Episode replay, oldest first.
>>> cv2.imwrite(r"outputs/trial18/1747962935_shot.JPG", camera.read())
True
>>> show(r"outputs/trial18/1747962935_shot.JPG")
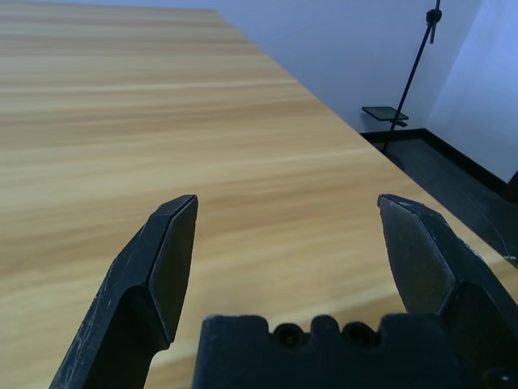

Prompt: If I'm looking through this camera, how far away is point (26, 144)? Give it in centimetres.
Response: The distance between the lens and point (26, 144) is 28.9cm.

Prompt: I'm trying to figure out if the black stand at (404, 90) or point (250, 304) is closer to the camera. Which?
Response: In the depth comparison of the black stand at (404, 90) and point (250, 304), the closer one is point (250, 304).

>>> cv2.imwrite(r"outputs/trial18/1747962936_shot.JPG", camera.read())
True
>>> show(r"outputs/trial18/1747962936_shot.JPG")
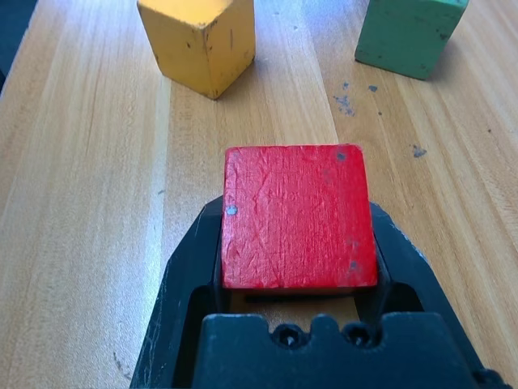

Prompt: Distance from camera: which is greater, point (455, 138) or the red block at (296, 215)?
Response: Comparing the red block at (296, 215) and point (455, 138), the more distant object is point (455, 138).

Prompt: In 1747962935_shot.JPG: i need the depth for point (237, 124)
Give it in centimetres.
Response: The picture puts point (237, 124) at a depth of 35.5cm.

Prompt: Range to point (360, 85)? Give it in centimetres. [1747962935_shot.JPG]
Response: The depth of point (360, 85) is 157.8cm.

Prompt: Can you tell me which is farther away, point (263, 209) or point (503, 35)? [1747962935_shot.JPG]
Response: From the camera's viewpoint, the farther of point (263, 209) and point (503, 35) is point (503, 35).

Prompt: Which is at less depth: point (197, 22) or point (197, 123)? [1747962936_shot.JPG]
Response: Of point (197, 123) and point (197, 22), the one nearer the lens is point (197, 22).

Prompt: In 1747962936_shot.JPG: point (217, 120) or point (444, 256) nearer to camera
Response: Checking point (217, 120) against point (444, 256), the one with less depth is point (444, 256).

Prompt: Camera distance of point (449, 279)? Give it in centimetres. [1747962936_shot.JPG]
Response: Point (449, 279) lies at roughly 11.6cm from the camera.

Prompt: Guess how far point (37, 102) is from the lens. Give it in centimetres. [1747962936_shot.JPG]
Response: Point (37, 102) appears at a camera distance of 16.8cm.

